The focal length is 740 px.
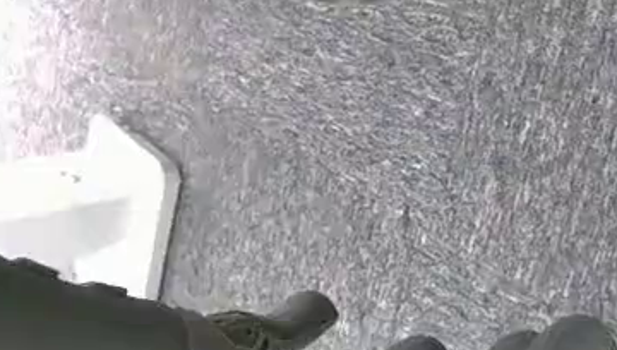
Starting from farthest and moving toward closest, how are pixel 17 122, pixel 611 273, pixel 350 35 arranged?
1. pixel 17 122
2. pixel 350 35
3. pixel 611 273

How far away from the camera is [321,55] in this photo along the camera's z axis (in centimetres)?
90.4

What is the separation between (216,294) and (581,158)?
2.008 feet

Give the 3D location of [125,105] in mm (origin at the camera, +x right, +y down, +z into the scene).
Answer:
(-294, -115, 1278)

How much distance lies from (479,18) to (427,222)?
220 millimetres

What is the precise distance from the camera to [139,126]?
124.6 centimetres

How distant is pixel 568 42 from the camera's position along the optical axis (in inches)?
25.42

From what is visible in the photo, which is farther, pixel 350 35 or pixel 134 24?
pixel 134 24

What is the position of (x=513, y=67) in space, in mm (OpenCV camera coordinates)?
(198, -103, 693)

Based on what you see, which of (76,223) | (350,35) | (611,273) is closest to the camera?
(611,273)

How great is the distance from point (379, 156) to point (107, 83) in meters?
0.664

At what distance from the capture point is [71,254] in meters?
1.173

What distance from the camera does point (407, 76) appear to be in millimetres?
800

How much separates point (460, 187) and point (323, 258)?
232 millimetres

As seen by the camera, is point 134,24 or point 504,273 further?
point 134,24

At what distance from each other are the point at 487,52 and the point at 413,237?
21.6cm

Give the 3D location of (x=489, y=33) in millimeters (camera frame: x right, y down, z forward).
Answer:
(179, -140, 713)

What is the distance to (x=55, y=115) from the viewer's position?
1488mm

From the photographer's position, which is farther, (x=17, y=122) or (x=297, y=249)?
(x=17, y=122)

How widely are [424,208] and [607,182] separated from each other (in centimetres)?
21.7

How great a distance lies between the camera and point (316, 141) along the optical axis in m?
0.917

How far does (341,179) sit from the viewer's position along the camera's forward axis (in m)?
0.886

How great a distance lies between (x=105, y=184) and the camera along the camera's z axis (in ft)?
3.965
